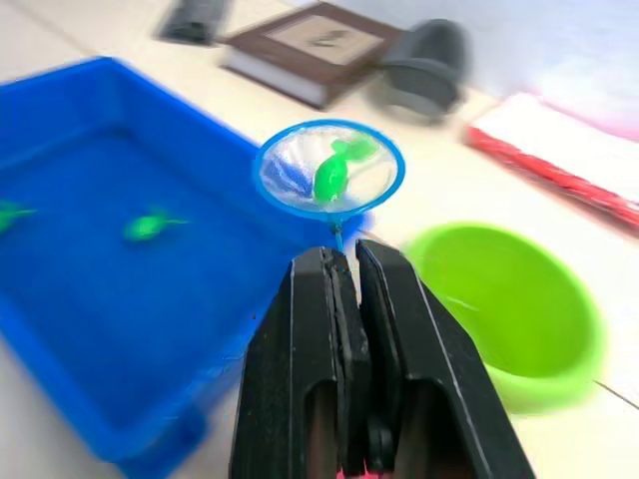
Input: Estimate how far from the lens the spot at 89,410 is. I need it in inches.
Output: ~6.0 inches
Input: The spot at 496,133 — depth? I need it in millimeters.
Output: ~480 millimeters
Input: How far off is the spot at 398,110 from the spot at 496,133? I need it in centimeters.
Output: ~13.3 centimeters
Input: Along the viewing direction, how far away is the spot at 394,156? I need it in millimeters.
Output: ~186 millimeters
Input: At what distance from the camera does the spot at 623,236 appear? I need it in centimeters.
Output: ~41.1 centimeters
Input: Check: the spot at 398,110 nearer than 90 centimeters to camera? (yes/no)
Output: Yes
